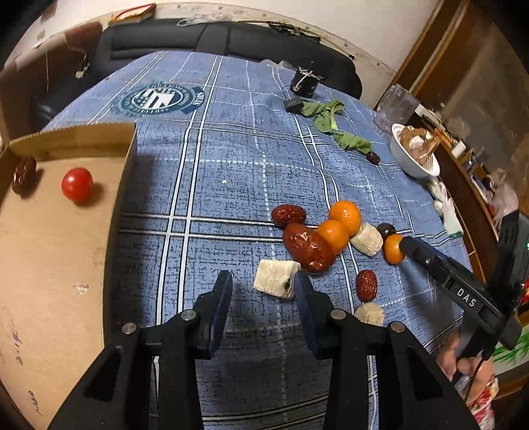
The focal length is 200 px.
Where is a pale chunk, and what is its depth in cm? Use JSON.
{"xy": [276, 279], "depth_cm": 13.1}
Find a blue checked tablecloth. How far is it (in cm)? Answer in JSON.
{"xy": [231, 172], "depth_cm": 19.8}
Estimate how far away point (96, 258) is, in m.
0.11
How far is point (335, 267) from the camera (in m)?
0.18
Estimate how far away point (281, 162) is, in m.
0.21
